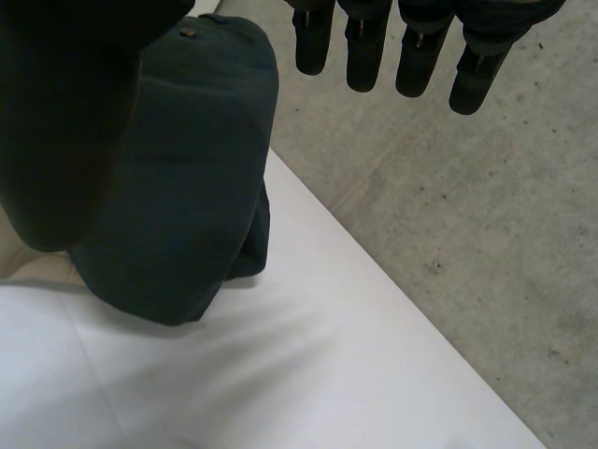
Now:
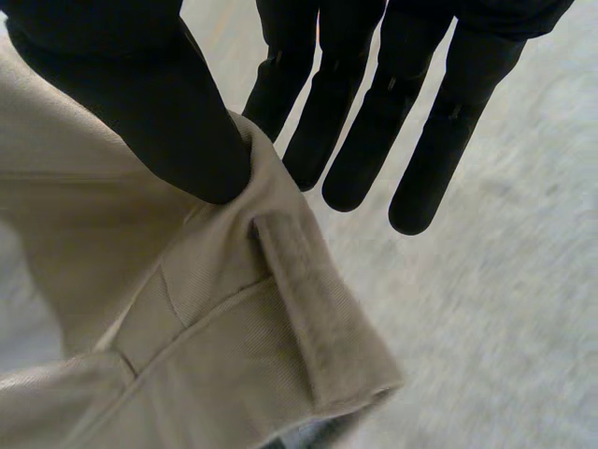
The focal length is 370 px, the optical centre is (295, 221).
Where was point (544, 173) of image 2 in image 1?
out of view
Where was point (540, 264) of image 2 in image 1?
out of view
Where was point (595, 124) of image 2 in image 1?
out of view
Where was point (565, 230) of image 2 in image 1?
out of view
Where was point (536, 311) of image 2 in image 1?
out of view
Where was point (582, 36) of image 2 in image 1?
out of view
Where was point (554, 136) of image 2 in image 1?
out of view
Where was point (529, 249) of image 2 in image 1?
out of view
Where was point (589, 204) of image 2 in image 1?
out of view
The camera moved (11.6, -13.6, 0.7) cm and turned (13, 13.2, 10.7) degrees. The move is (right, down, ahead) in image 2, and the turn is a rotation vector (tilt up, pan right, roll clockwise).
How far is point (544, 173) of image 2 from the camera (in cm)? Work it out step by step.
Match in image 1: out of view, so can't triangulate
Depth by eye ≈ 53.7 cm
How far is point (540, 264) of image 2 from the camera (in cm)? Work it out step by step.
Match in image 1: out of view, so can't triangulate
Depth by eye ≈ 53.0 cm
